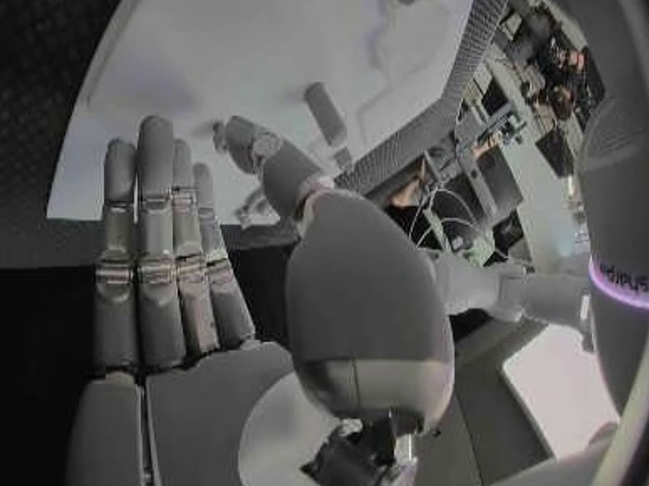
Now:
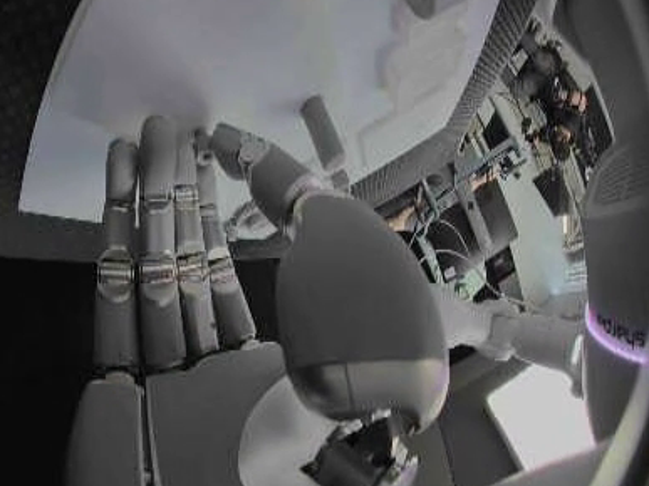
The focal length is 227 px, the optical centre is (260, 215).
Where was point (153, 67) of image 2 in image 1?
[177, 73]
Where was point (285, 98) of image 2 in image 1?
[289, 88]
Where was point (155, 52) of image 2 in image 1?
[178, 60]
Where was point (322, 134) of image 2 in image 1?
[325, 116]
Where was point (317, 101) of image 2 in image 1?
[319, 87]
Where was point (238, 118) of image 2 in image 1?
[249, 110]
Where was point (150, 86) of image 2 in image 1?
[174, 89]
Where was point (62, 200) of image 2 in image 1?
[88, 204]
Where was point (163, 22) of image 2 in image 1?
[185, 34]
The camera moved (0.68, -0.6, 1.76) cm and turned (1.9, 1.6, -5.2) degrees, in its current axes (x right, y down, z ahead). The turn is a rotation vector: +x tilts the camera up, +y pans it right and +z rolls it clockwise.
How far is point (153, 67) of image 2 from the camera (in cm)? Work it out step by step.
Match in image 1: (177, 73)
Lens distortion: too large to triangulate
Depth ≈ 8.2 cm
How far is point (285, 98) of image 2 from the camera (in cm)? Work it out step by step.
Match in image 1: (289, 88)
Lens distortion: too large to triangulate
Depth ≈ 12.8 cm
